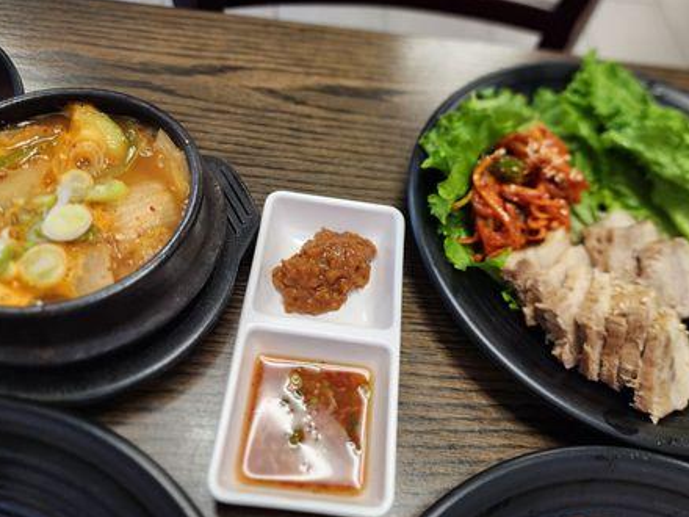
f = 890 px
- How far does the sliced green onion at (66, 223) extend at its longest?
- 2.2 centimetres end to end.
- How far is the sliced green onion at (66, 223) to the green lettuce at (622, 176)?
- roughly 32.0 centimetres
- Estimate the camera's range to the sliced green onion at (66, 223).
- I'd say 37.5 centimetres.
